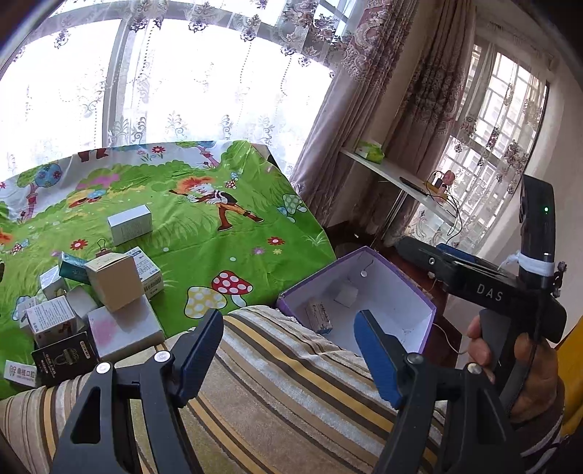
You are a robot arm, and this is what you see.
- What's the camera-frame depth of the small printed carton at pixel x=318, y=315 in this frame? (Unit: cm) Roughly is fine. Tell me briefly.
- It's roughly 44 cm from the lens.
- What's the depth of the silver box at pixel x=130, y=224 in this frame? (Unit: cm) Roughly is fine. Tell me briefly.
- It's roughly 32 cm from the lens.
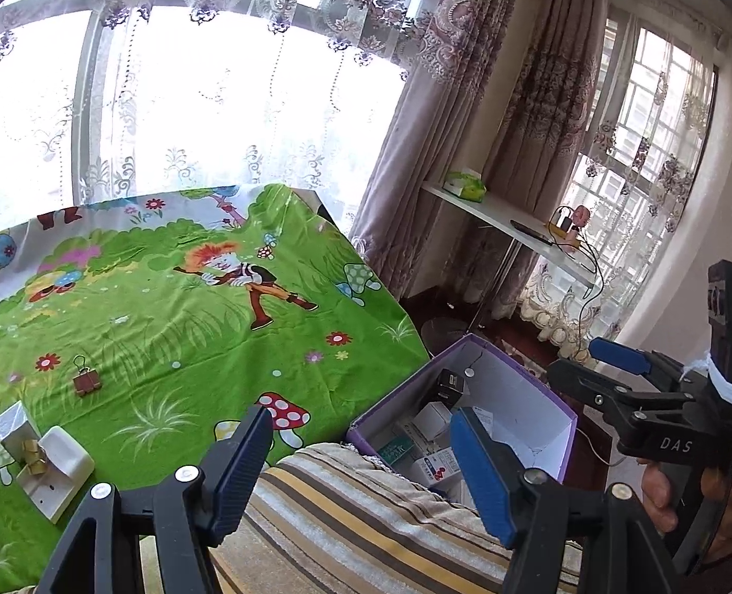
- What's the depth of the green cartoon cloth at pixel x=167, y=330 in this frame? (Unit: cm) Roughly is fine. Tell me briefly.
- It's roughly 35 cm from the lens.
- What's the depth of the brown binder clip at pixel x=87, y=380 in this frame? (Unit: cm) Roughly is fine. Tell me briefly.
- It's roughly 24 cm from the lens.
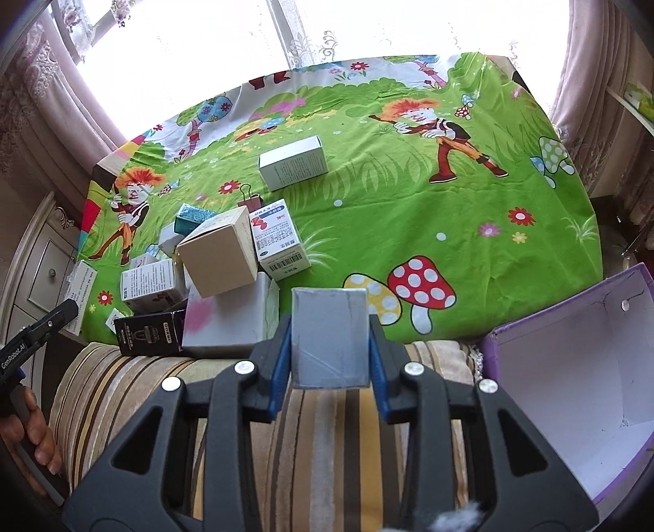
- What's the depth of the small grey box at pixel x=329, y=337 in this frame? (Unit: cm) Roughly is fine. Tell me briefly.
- It's roughly 10 cm from the lens.
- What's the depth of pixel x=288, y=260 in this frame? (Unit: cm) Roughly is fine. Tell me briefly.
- It's roughly 22 cm from the lens.
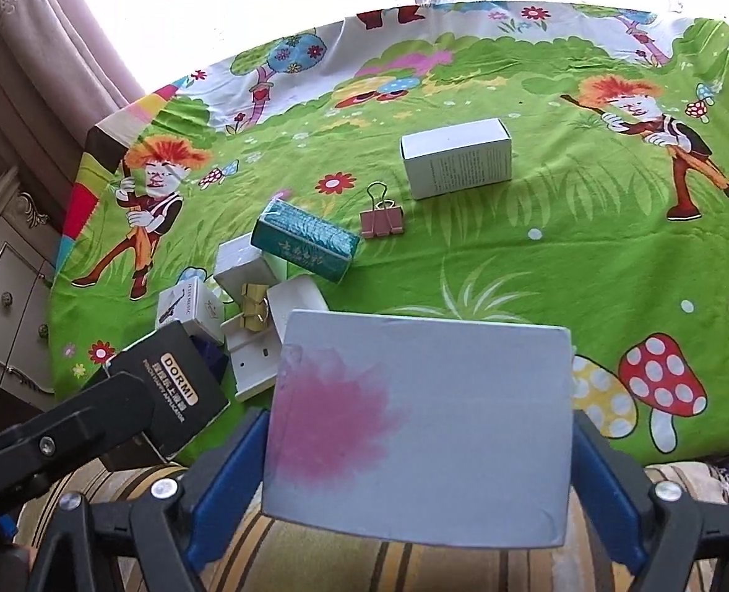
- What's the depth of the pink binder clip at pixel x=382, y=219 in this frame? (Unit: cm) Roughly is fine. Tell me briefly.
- It's roughly 29 cm from the lens.
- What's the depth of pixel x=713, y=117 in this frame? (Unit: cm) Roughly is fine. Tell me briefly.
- It's roughly 25 cm from the lens.
